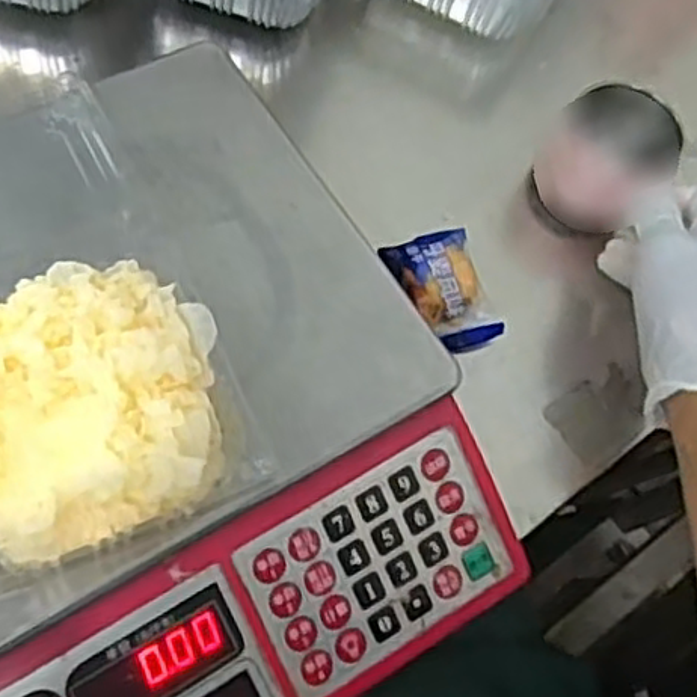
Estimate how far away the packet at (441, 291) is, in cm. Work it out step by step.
Edge pixels: (420, 235), (469, 352)
Real span ≈ 7.5 cm
Span in the image = √((469 − 420)² + (352 − 235)²) = 127 px
Focal length ≈ 930 px
Distance from the camera = focal length × real span ÷ span in the image = 930 × 7.5 ÷ 127 = 54.9 cm
